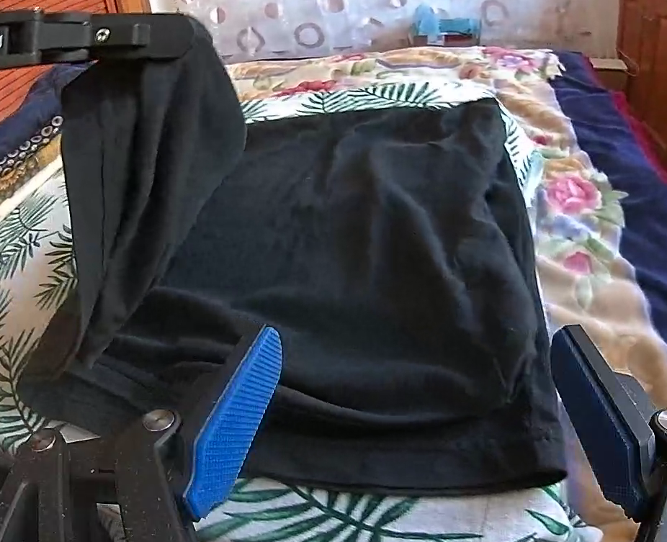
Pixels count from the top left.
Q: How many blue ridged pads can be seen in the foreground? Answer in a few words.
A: Two blue pads
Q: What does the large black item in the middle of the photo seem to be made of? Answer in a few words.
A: Soft fabric
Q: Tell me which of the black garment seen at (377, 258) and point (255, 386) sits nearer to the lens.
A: point (255, 386)
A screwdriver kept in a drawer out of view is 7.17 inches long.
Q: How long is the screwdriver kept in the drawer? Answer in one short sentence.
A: The screwdriver is 7.17 inches long.
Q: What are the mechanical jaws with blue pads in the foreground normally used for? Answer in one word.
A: Gripping
